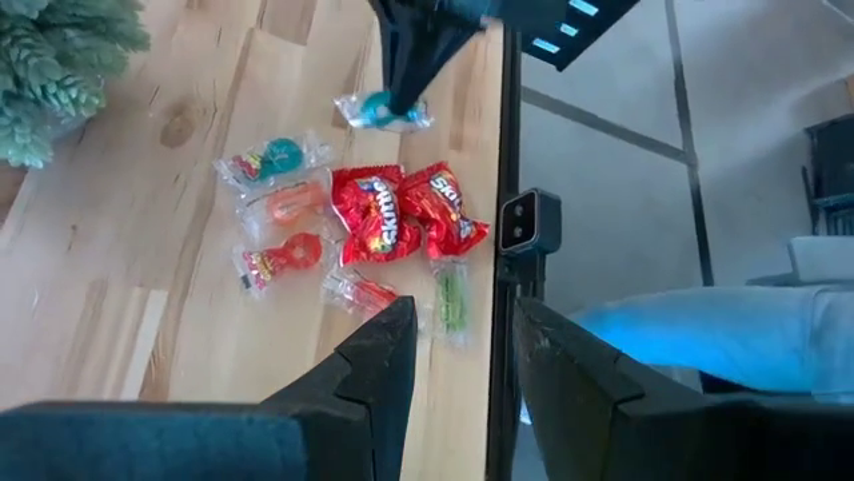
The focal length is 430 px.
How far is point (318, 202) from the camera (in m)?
0.313
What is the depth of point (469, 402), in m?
0.321
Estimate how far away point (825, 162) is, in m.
2.329
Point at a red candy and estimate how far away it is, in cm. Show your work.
Location: (383, 241)
Edges: (368, 167), (383, 261)
Apparent size = sqrt((383 - 368)^2 + (261 - 167)^2) = 95 px
Real size: about 7.2 cm
Distance from the camera = focal length * real size / apparent size = 430 * 7.2 / 95 = 32.6 cm
